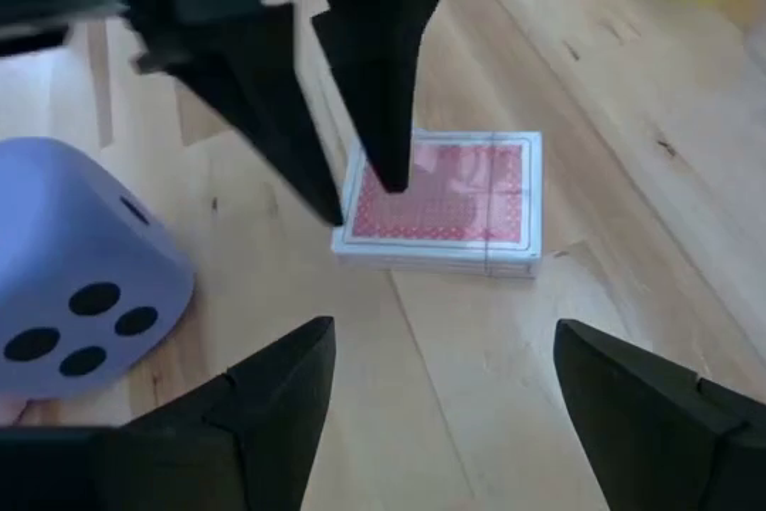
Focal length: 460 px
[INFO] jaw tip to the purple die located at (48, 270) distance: 14 centimetres
